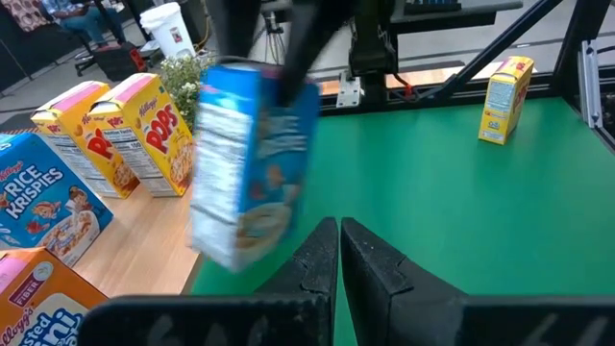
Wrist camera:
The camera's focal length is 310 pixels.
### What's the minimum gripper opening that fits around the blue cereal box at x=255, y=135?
Roughly 7.3 cm.

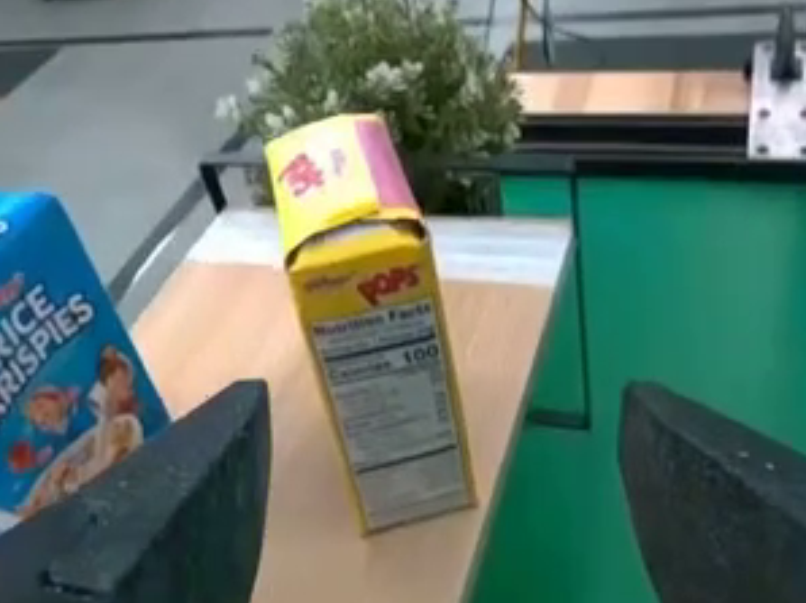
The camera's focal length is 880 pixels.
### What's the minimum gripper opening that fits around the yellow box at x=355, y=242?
Roughly 3.9 cm.

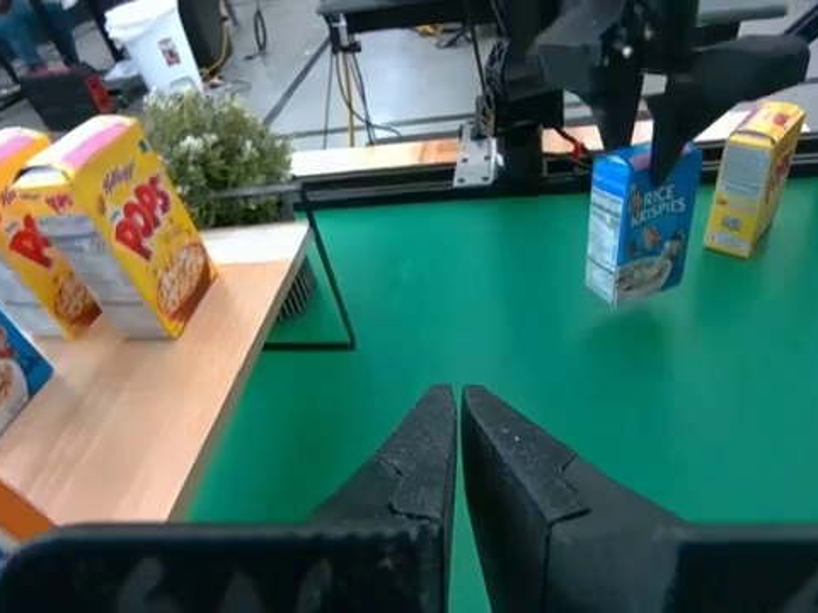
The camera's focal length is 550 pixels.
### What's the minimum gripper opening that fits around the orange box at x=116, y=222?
Roughly 7.8 cm.

